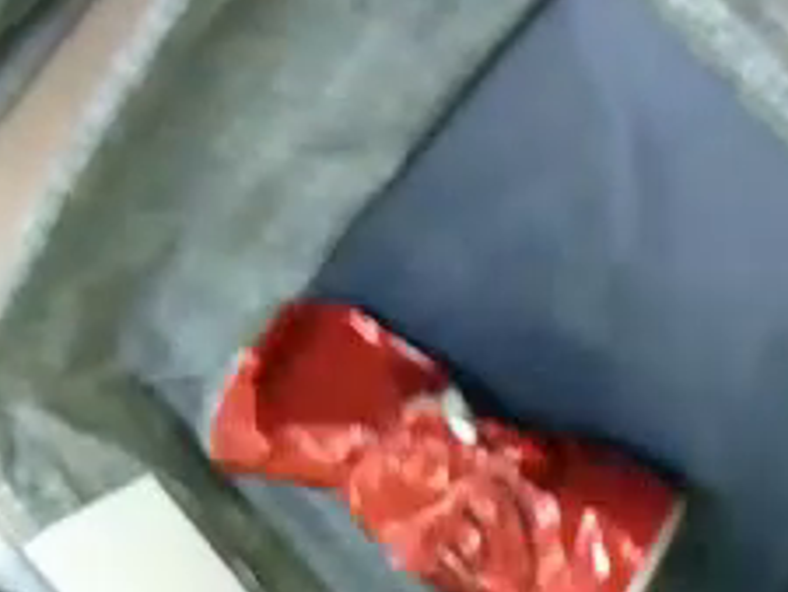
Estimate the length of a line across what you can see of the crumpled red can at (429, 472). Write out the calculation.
True span: about 12.5 cm
Opposite edges: (234, 365), (642, 590)
Span in pixels = sqrt((642 - 234)^2 + (590 - 365)^2) = 466 px
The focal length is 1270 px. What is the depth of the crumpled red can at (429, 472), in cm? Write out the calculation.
Depth = focal length * true span / span in pixels = 1270 * 12.5 / 466 = 34.1 cm
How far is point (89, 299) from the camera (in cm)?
34.5
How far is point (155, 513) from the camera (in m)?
0.349
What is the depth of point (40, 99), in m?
0.373
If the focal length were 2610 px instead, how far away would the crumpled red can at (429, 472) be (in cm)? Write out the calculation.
Depth = focal length * true span / span in pixels = 2610 * 12.5 / 466 = 70.0 cm
